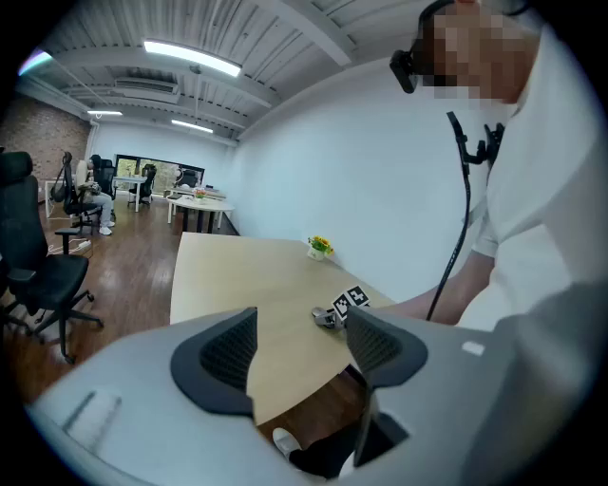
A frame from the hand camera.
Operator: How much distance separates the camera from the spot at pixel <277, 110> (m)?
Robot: 2.02
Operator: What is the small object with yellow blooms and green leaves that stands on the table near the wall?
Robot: It is a small pot of flowers.
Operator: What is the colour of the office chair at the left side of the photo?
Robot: The office chair is black.
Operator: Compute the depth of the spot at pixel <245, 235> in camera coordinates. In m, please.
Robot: 2.60
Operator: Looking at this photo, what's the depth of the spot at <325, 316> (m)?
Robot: 0.43
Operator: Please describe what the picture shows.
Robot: The picture shows an office seen past a gripper's dark jaws, with a person in a white top beside a light wooden table, a small pot of flowers on the table, and chairs, desks and a seated person in the background.
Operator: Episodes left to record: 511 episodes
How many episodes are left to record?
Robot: 511 episodes
